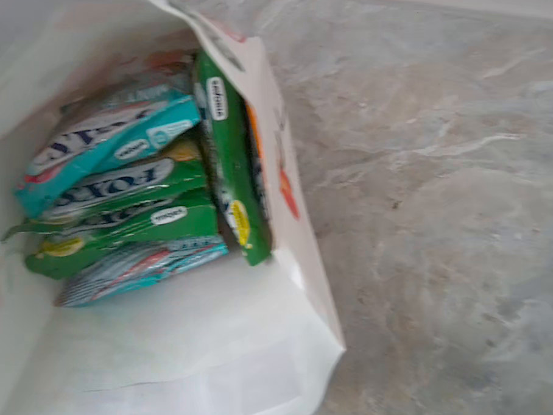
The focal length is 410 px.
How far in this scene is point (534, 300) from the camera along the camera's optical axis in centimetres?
30.4

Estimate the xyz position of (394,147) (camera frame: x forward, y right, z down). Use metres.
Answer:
(0.406, 0.111, -0.052)

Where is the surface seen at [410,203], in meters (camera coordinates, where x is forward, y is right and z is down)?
(0.367, 0.114, -0.002)

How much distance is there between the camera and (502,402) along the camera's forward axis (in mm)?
270

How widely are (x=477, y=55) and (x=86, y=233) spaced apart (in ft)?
1.40

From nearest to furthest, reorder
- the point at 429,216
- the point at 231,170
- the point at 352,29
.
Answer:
the point at 231,170 < the point at 429,216 < the point at 352,29

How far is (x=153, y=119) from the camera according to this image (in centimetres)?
26.9

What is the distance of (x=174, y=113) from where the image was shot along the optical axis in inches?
10.60

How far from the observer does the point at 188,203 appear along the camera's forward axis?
28.0 cm

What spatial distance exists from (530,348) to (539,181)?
0.457 feet

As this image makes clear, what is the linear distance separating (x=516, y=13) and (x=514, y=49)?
0.283 ft

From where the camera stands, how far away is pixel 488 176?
371 mm

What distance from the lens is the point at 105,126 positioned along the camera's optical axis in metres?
0.27

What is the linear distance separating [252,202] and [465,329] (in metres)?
0.17

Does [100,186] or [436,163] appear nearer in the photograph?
[100,186]

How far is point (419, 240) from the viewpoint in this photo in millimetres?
345

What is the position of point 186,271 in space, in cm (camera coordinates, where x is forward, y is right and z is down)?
(31.0, -7.1, 4.7)

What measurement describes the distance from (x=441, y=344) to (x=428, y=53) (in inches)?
12.32

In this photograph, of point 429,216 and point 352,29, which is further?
point 352,29

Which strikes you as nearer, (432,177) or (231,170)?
(231,170)

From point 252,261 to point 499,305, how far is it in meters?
0.18

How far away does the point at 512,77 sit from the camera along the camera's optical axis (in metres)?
0.43

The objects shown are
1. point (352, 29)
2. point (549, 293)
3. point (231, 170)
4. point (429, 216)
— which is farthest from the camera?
point (352, 29)
